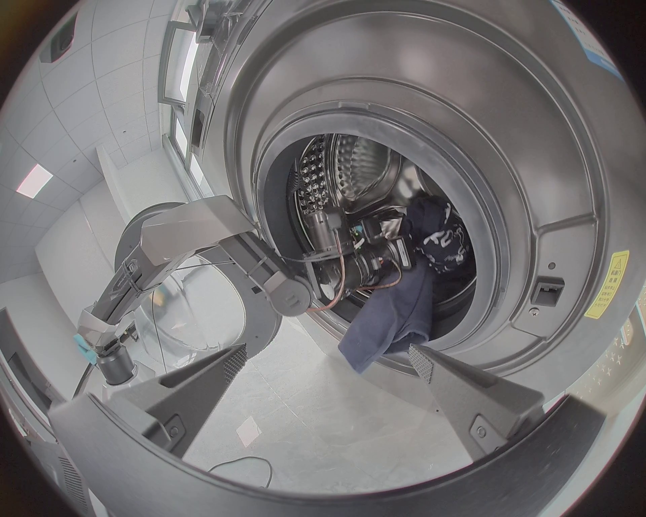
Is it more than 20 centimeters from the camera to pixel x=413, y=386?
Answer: Yes
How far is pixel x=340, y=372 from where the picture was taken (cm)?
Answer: 53.8 centimeters or so.
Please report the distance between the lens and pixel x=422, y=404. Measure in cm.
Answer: 31.7 centimeters from the camera.
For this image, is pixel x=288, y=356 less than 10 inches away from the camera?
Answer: No
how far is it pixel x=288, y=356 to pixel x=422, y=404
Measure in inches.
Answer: 21.2 inches or so.
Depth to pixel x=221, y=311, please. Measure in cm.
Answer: About 34.6 centimeters from the camera.
